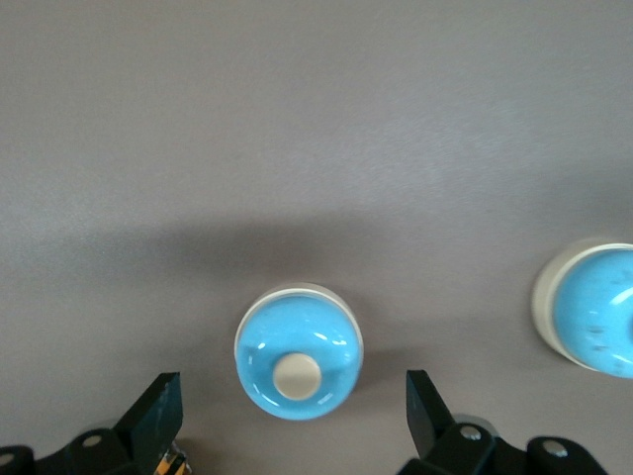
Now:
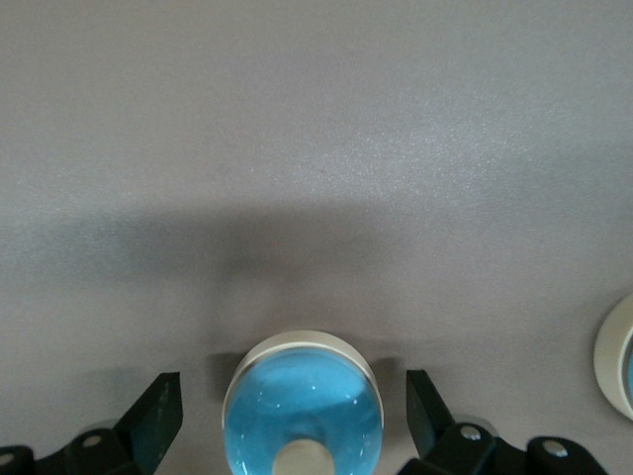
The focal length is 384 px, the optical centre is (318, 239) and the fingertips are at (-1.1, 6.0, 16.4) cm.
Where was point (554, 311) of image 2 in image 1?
[500, 267]
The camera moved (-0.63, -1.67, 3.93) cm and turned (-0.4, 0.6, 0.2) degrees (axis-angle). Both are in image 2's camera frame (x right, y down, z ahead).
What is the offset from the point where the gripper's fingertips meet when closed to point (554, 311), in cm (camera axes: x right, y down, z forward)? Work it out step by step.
In image 1: (500, 267)
Lens distortion: small
With the camera's turn undone = (500, 267) rotated by (0.4, -0.6, -0.2) degrees = (495, 264)
Shift in x = 495 - 554 = -59 px
Pixels from centre = 495 - 318 = 177 px
Depth = (focal length * move right - pixels from centre * move ahead) / shift = (384 * (-0.63) - 177 * 3.93) / (-59) = (-241.92 - 695.61) / (-59) = -937.53 / (-59) = 15.9 cm
Right of the camera = (x - centre x) * depth / focal length = (554 - 318) * 15.9 / 384 = 9.8 cm
Down from the camera = (y - centre y) * depth / focal length = (311 - 239) * 15.9 / 384 = 3.0 cm
From the fingertips = (right, down, depth) - fingertips = (9.8, 3.0, 15.9) - (-1.1, 6.0, 16.4) = (10.9, -3.0, -0.5) cm
Between the fingers? no
